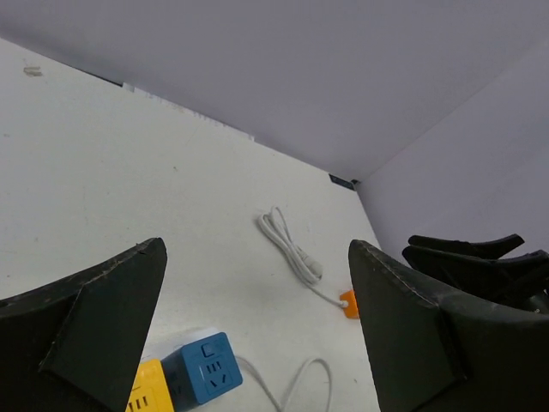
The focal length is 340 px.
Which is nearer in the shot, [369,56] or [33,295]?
[33,295]

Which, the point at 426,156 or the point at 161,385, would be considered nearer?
the point at 161,385

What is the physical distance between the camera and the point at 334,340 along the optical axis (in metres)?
0.611

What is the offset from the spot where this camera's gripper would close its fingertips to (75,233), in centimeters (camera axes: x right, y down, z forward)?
(-24.4, 1.5, 28.3)

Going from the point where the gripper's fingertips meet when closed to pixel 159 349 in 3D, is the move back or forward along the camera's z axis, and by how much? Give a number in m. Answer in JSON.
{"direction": "forward", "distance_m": 0.266}

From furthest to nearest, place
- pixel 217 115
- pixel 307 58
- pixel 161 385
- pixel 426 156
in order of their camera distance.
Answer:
pixel 426 156, pixel 217 115, pixel 307 58, pixel 161 385

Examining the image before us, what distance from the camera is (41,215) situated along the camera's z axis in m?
0.420

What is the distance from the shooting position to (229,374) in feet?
1.172

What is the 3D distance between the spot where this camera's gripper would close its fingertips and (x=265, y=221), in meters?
0.523

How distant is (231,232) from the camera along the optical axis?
60.5 centimetres

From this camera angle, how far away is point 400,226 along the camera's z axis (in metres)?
0.939

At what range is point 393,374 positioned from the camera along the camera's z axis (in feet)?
0.322

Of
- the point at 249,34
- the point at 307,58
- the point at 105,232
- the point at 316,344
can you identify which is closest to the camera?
the point at 105,232

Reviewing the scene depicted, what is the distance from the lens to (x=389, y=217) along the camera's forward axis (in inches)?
38.21

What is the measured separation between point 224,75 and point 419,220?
0.619m

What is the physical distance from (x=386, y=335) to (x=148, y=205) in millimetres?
483

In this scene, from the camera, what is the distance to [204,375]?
0.341 meters

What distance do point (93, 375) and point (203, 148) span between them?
24.72 inches

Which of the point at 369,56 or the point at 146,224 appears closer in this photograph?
the point at 146,224

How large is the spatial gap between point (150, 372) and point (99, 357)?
25.1 centimetres

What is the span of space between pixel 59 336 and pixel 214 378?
306 mm

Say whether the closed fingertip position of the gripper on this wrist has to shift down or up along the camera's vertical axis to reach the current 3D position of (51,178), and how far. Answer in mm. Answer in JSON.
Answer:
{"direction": "up", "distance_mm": 58}

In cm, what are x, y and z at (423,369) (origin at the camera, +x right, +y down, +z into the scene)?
(3.7, 3.8, 7.9)

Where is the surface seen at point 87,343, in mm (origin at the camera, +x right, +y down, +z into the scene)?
(-48, 36, 88)

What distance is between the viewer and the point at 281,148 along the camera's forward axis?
0.901 m

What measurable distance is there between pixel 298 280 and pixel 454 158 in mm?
551

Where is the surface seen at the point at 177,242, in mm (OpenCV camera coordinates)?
(-140, 52, 524)
